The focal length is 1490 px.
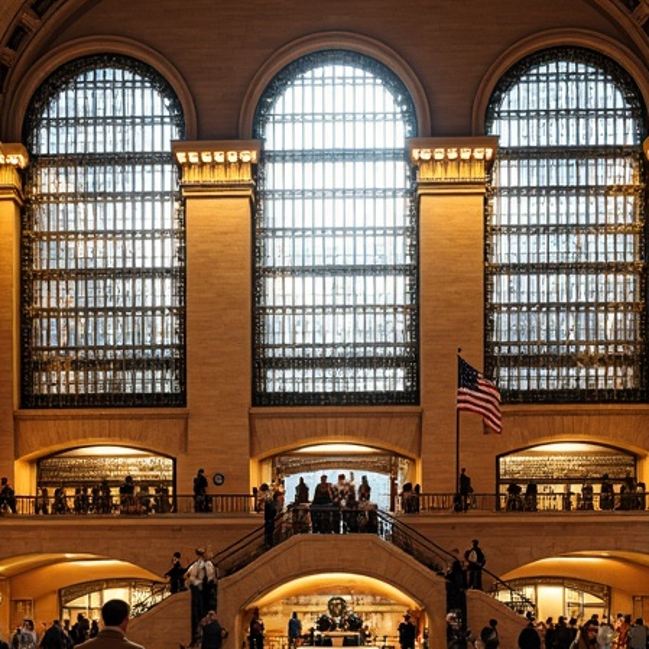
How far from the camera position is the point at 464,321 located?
4050cm

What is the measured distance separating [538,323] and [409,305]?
357 centimetres

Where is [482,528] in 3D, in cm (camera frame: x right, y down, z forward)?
(393, 509, 3700)

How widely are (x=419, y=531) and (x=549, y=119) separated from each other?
1242cm

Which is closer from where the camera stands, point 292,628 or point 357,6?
point 292,628

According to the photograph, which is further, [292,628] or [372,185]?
[372,185]

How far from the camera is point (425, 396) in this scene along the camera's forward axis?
40.2m

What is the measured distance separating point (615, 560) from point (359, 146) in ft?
43.7

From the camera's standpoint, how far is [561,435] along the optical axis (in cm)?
4047

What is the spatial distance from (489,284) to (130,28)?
1228cm

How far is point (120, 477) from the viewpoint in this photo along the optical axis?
41874 millimetres

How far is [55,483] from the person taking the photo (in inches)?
1661

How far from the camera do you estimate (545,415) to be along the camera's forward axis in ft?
133

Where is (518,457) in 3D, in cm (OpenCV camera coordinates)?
(541, 372, 4157)

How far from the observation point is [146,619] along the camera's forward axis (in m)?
31.6

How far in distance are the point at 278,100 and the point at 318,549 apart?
14.1 m

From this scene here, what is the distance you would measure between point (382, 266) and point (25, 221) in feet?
33.1

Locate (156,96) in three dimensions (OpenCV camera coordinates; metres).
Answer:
(-4.70, -6.38, 42.01)

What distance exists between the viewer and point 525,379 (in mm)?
40845

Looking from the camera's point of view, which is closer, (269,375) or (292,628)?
(292,628)

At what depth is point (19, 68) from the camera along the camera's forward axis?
4139 cm
